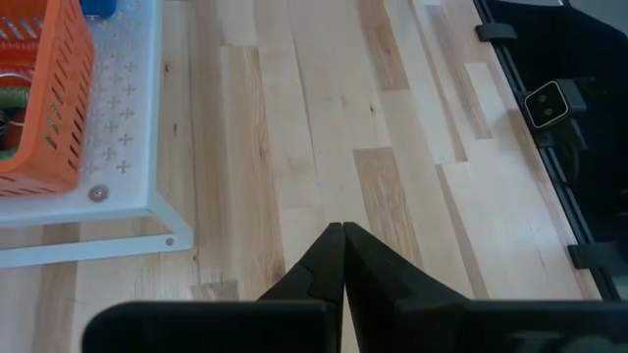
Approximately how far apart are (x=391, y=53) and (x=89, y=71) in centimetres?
33.5

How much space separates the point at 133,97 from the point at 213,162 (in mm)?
142

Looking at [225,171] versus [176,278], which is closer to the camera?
[176,278]

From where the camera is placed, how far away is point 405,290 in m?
0.061

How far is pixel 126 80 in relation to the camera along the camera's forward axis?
0.183m

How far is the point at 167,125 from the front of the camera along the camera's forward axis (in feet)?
1.068

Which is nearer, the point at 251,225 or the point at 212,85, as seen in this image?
the point at 251,225

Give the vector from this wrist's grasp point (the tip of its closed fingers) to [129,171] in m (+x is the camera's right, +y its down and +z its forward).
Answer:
(-0.108, -0.024, 0.056)

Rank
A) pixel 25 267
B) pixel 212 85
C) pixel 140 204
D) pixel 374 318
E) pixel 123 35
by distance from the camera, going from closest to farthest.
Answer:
pixel 374 318
pixel 140 204
pixel 123 35
pixel 25 267
pixel 212 85

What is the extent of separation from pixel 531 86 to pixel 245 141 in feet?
1.248

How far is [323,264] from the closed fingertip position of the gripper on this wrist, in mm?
38

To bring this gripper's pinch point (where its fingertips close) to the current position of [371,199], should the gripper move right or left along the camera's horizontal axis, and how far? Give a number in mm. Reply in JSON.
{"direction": "right", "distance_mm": 47}

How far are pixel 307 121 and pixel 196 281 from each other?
0.643 ft

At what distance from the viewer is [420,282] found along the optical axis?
64 millimetres

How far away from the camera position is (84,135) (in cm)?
16.8

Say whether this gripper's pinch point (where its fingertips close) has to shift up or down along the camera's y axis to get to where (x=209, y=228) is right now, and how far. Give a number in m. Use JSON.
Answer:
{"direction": "down", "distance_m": 0.027}

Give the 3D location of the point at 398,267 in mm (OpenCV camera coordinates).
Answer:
(19, 20, 72)

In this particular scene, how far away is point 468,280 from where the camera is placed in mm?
315

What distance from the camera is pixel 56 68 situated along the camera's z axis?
0.447 ft

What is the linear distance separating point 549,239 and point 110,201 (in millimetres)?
407

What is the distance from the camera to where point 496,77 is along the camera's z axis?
1.365 feet

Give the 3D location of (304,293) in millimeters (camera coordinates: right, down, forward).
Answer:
(-2, 22, 60)

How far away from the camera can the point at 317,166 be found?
334 millimetres

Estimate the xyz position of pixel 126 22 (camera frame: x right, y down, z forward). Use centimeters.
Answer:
(-11.9, -9.9, 19.7)

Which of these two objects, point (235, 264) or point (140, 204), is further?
point (235, 264)

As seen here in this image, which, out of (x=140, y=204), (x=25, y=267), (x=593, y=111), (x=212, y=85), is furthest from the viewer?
(x=593, y=111)

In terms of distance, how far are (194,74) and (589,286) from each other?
48.2 cm
